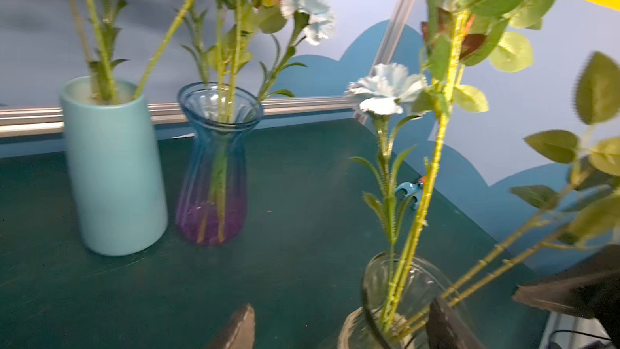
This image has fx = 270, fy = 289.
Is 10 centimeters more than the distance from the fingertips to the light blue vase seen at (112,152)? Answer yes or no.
no

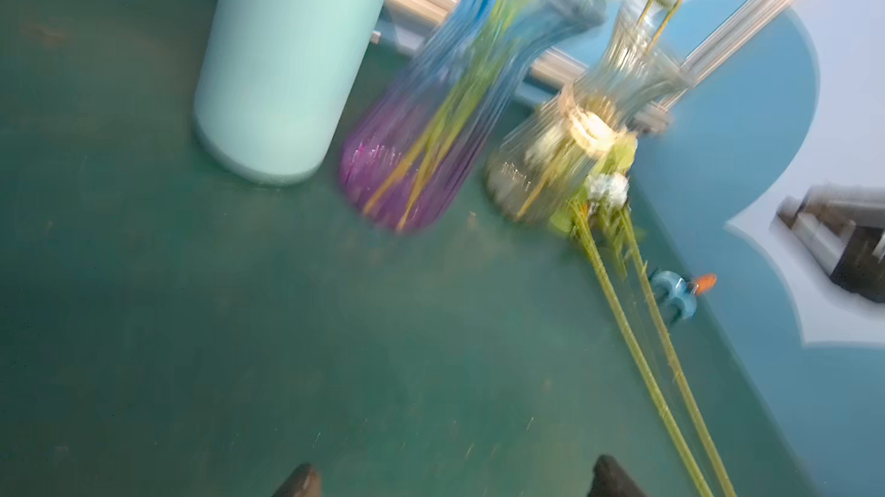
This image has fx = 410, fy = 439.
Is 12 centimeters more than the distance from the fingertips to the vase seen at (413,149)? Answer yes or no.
no

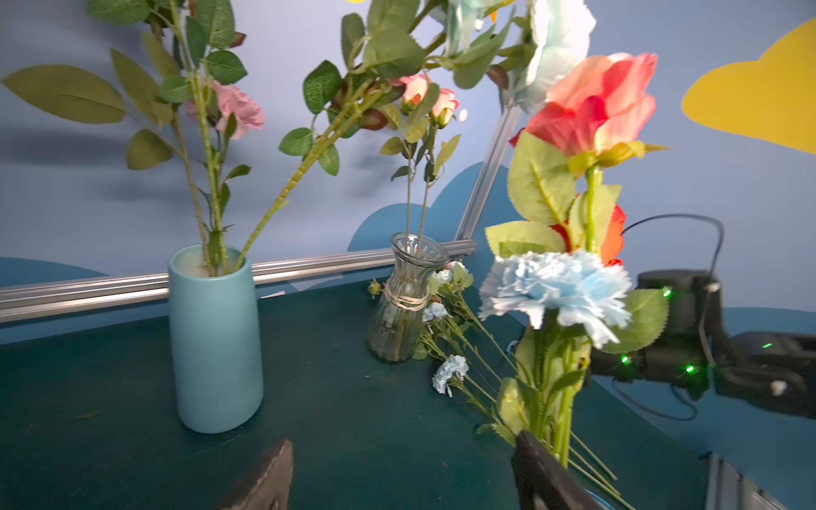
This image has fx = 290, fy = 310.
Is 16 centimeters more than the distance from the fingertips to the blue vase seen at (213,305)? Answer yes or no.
no

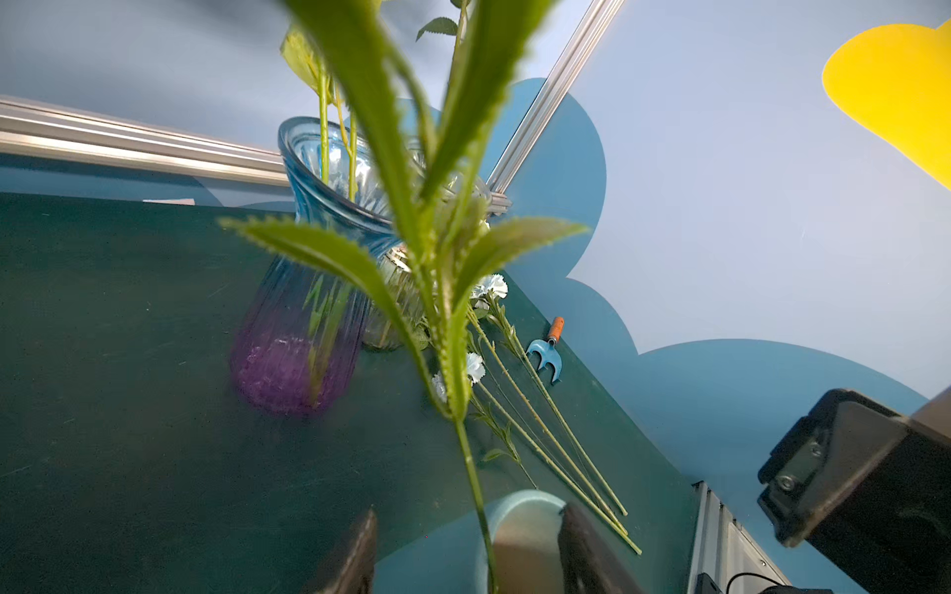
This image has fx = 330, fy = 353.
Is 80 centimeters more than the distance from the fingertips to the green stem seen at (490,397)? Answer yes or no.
yes

